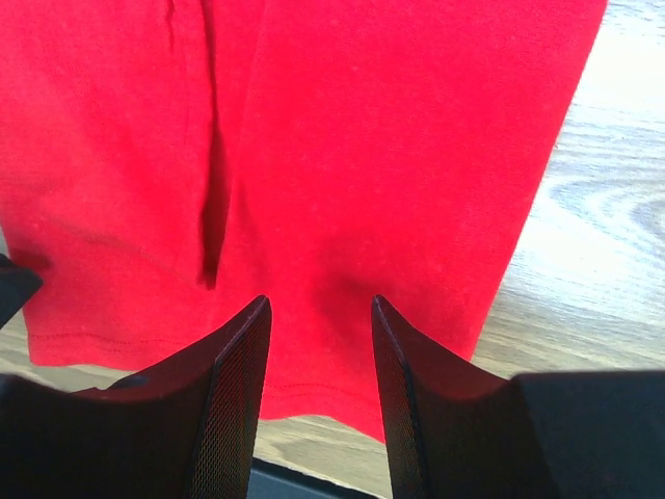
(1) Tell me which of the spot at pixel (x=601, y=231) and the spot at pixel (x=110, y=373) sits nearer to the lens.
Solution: The closer one is the spot at pixel (x=601, y=231).
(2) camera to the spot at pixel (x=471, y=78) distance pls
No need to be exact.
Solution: Somewhere near 0.14 m.
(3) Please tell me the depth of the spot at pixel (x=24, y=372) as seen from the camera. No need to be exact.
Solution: Somewhere near 0.25 m.
